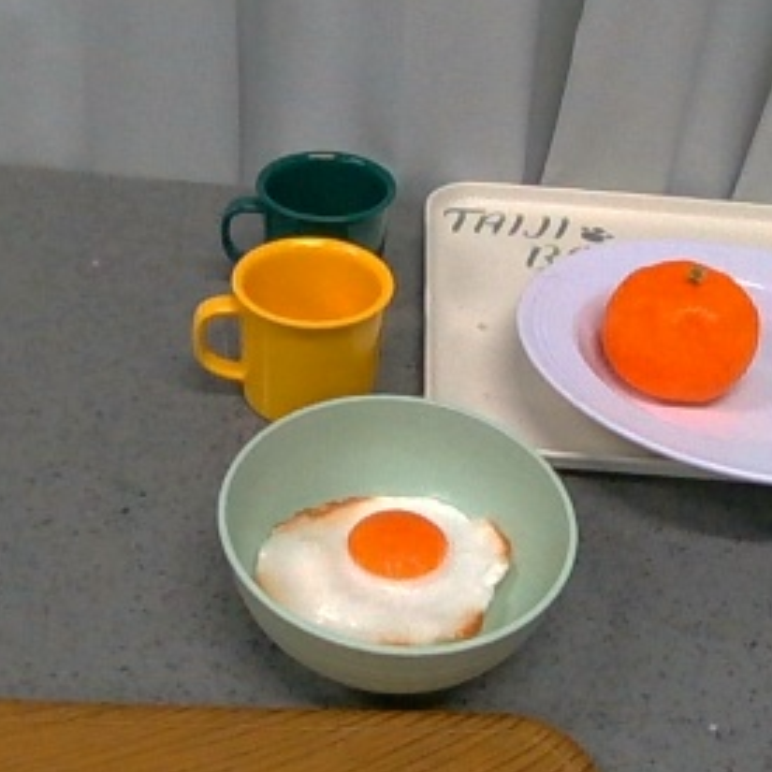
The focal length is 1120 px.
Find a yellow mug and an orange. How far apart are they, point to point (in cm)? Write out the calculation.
Yellow mug: pixel (307, 298), depth ≈ 56.2 cm
Orange: pixel (680, 327), depth ≈ 53.9 cm
Gap across the image ≈ 18.1 cm
Depth gap = 56.2 - 53.9 = 2.3 cm
Straight-line distance = √(gap across the image² + depth gap²) = √(18.1² + 2.3²) = 18.2 cm
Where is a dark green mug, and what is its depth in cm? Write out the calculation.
Pixel: (338, 195)
Opposite edges: (227, 208), (395, 198)
Span in the image = √((395 - 227)² + (208 - 198)²) = 168 px
Physical span ≈ 9.3 cm
Depth = focal length × physical span / span in the image = 1120 × 9.3 / 168 = 62.0 cm
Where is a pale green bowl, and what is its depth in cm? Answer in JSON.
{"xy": [369, 444], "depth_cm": 47.7}
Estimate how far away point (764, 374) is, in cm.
60.2
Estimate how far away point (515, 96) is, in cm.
70.7
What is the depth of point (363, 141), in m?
0.743
